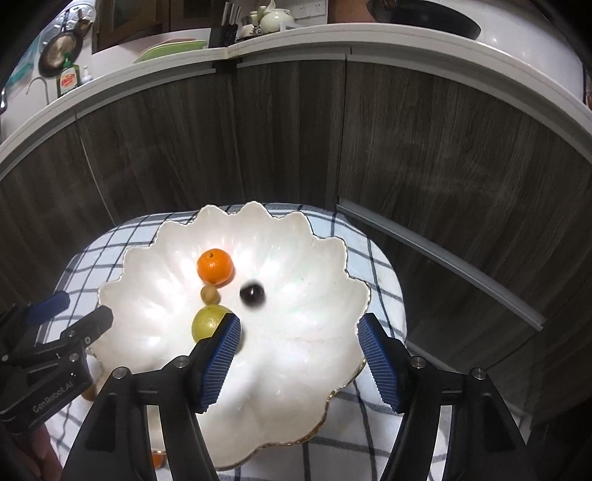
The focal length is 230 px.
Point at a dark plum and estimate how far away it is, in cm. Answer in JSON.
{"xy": [252, 293], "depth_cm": 25.5}
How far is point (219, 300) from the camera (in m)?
0.253
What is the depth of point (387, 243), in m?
0.479
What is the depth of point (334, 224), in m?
0.353
